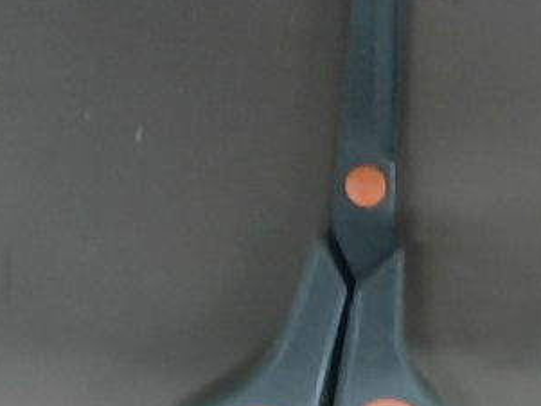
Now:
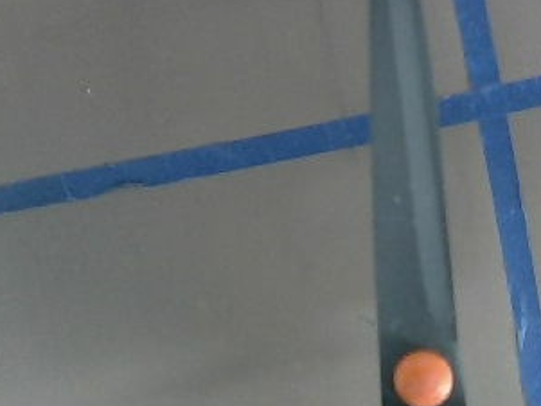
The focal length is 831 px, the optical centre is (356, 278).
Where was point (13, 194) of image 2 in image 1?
out of view
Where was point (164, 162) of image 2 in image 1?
out of view
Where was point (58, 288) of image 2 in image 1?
out of view
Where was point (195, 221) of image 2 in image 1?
out of view
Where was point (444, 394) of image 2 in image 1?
moved
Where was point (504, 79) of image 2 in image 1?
out of view
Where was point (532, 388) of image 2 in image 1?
out of view
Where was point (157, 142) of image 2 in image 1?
out of view
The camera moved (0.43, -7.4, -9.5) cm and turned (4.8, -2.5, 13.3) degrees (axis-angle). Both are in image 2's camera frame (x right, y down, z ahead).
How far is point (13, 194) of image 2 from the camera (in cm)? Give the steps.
In image 1: out of view, so can't triangulate
Estimated depth ~ 28.8 cm
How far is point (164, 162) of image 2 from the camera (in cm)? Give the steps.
In image 1: out of view, so can't triangulate
Estimated depth ~ 28.6 cm
